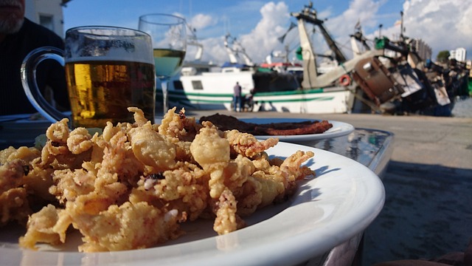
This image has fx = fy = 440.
Measured from the camera, the glass beer mug seen at (x=98, y=76) is 0.368 metres away.
Measured from the camera, the mug handle seen at (x=33, y=84) is 0.391 metres away.
Measured from the camera, the point at (x=196, y=216) is 0.226 metres away.
